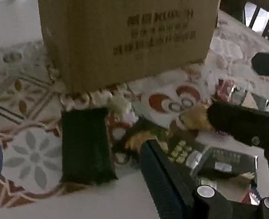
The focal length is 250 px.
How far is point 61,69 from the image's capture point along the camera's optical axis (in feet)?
0.975

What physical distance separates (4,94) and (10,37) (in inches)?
6.51

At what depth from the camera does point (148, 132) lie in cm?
25.1

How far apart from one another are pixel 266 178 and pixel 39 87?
0.973 ft

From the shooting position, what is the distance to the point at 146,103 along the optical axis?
0.301 metres

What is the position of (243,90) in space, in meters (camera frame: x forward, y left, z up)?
(0.337, -0.163, 0.023)

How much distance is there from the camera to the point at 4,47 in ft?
1.189

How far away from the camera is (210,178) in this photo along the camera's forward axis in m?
0.229

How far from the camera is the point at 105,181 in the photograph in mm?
217

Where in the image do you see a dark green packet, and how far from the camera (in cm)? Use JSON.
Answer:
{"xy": [86, 145], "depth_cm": 23.3}

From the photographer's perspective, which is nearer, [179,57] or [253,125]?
[253,125]

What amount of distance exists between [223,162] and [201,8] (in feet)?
0.638

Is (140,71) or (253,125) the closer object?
(253,125)

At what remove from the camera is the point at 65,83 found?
0.296 metres

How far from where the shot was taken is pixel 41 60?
1.130 feet

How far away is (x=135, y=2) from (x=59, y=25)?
0.088 m

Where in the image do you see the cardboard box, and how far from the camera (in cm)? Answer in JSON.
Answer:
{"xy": [127, 19], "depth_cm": 25.3}

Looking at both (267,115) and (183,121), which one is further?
(183,121)

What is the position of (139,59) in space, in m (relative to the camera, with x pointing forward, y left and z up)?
(0.304, -0.007, 0.062)
